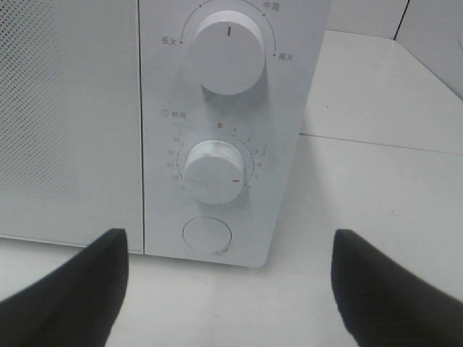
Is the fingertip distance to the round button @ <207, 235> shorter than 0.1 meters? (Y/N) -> N.
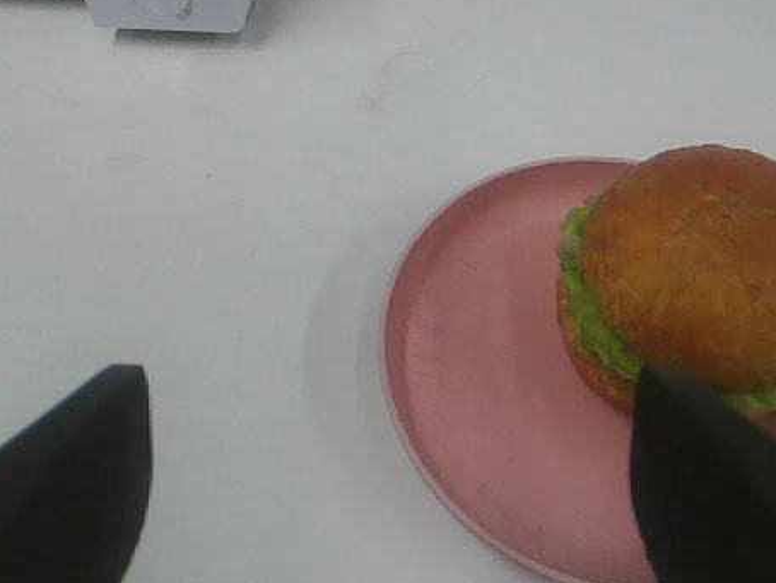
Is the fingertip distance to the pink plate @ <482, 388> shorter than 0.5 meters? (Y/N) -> Y.
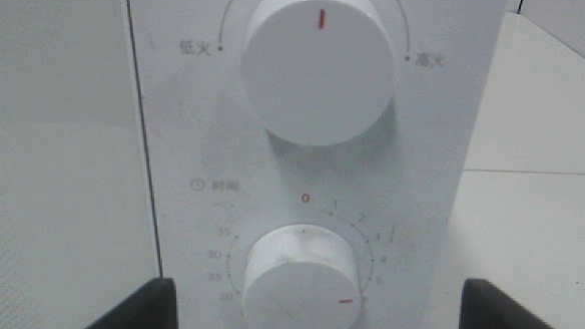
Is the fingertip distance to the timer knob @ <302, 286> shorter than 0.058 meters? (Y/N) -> Y.
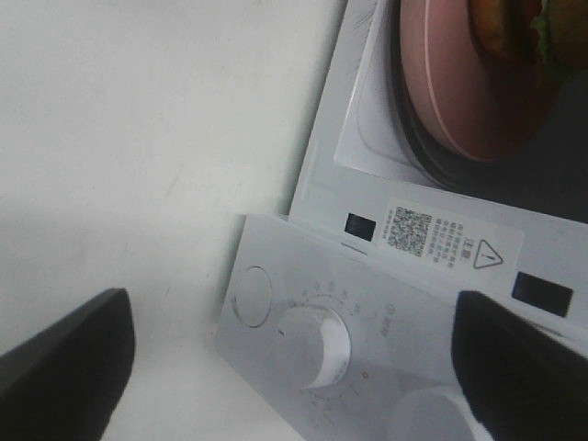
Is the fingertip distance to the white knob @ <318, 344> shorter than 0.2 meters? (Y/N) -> Y.
